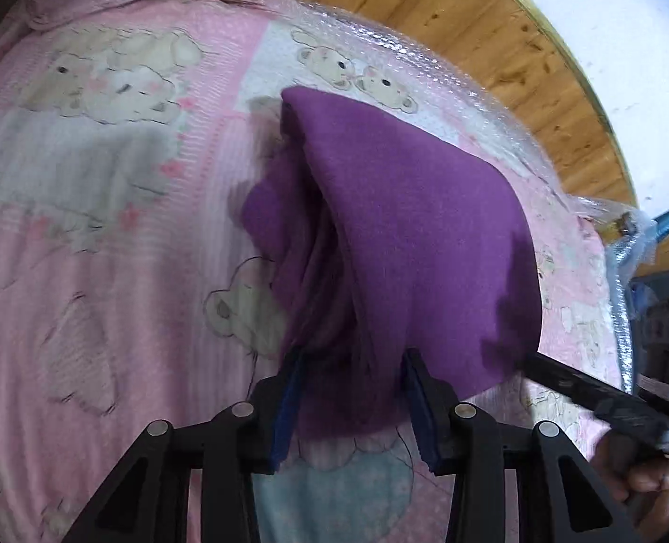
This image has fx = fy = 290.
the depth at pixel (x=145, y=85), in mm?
149 millimeters
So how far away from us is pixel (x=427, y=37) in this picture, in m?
0.309 meters
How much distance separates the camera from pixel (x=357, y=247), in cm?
11.4 centimeters
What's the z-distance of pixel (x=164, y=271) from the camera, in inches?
5.0 inches
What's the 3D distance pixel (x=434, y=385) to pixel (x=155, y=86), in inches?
9.9 inches
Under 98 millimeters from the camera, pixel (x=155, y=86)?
no
